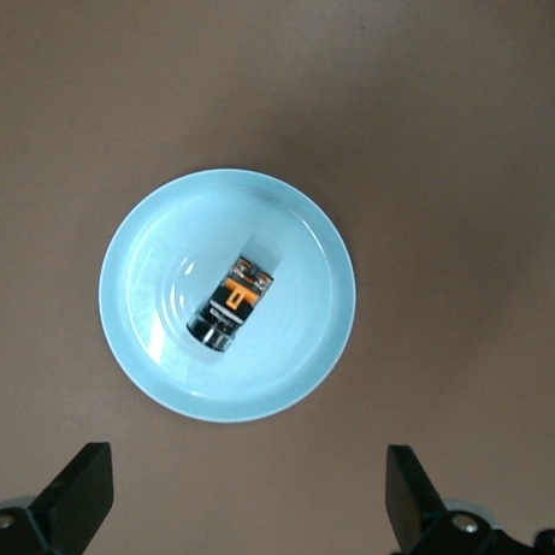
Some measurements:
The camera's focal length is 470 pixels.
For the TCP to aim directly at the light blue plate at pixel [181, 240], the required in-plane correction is six centimetres to the left and nine centimetres up.
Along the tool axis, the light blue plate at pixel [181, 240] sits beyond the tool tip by nineteen centimetres.
